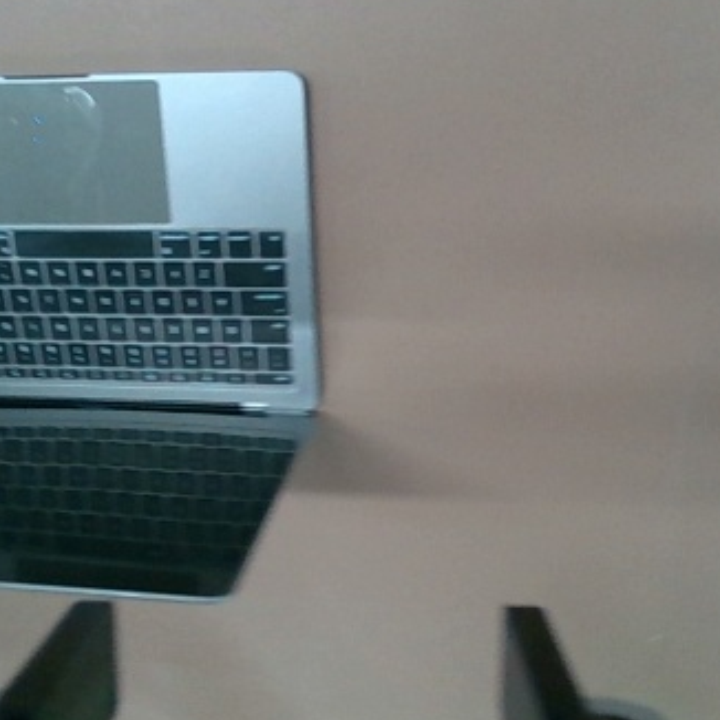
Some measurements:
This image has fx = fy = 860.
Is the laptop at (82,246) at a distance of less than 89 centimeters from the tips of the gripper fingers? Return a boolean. True
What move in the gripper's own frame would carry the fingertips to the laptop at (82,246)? 16.4 centimeters left, 6.8 centimeters up, 37.8 centimeters forward
